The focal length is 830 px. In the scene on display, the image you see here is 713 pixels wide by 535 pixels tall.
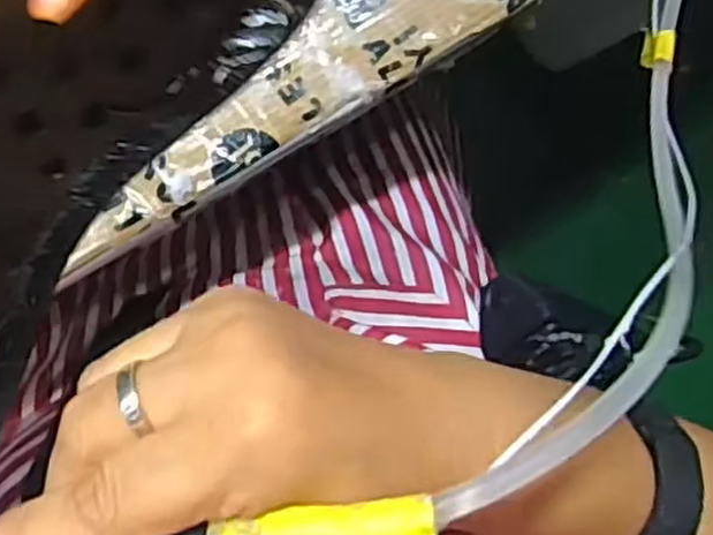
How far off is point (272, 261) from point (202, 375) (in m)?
0.304

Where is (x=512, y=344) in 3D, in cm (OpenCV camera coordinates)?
(5.6, 2.6, 31.3)

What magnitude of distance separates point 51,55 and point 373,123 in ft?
1.354

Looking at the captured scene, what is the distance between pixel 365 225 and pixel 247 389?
319mm

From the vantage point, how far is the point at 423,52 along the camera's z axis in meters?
0.379

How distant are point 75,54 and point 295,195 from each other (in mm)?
353

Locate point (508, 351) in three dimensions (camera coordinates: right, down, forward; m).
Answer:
(0.055, 0.029, 0.314)

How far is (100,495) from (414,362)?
0.090 m

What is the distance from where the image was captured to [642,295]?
238 mm

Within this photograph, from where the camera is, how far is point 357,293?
46.1cm

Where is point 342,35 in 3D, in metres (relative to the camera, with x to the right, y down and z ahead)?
(-0.007, -0.107, 0.368)

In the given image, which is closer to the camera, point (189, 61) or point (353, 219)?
point (189, 61)

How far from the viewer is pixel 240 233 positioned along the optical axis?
52.6 cm

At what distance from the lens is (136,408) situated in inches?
7.73

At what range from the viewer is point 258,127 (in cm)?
36.2

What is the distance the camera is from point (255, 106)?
1.182 feet

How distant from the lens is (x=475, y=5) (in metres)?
0.387

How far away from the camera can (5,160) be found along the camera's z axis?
0.606ft

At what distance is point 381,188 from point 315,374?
13.65 inches
